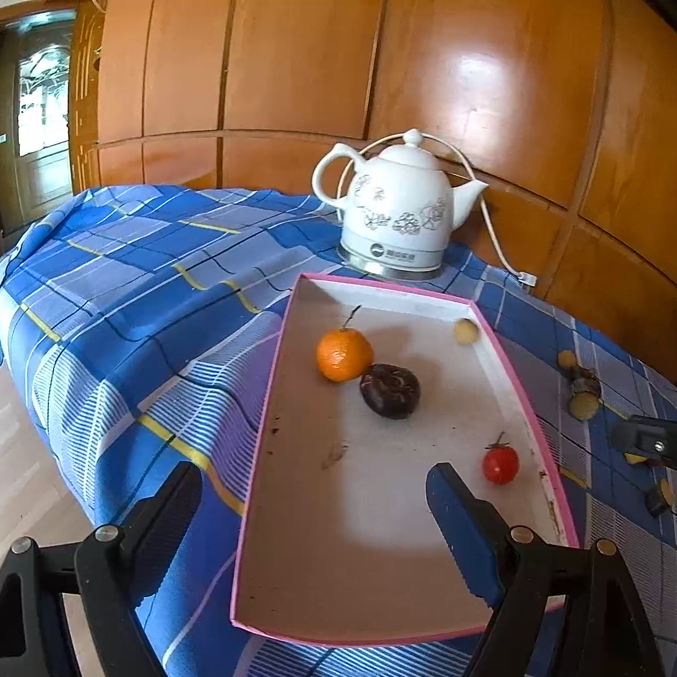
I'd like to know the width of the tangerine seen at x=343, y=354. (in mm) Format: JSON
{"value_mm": 41}
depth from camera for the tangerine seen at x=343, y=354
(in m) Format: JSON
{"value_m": 0.228}
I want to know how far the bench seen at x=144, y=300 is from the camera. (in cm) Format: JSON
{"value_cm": 29.8}
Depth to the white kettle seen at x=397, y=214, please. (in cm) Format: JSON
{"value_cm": 35.0}
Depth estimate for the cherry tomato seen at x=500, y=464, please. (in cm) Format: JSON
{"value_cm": 17.9}
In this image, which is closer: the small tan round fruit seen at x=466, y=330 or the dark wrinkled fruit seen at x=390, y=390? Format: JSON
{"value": "dark wrinkled fruit"}
